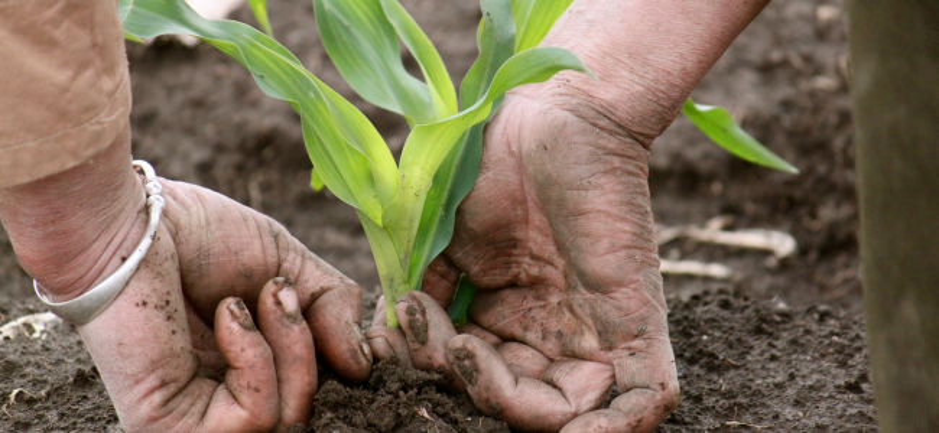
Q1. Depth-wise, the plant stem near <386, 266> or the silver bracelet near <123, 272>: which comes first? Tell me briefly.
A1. The nearer one is the silver bracelet.

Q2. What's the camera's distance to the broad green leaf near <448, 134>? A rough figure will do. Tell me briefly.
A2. It's roughly 424 mm from the lens.

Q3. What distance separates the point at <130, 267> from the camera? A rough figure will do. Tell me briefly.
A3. The camera is 394 mm from the point at <130, 267>.

